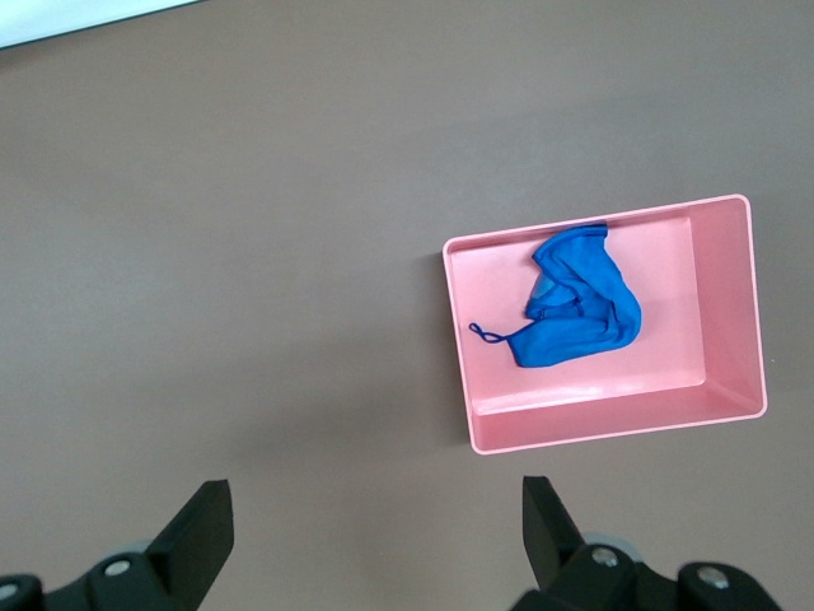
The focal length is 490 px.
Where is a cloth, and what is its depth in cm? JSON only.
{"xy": [583, 311], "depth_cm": 60.0}
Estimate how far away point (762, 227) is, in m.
0.60
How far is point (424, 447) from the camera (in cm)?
65.1
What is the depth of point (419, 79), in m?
0.60
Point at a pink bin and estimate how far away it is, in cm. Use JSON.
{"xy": [691, 372], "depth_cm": 62.6}
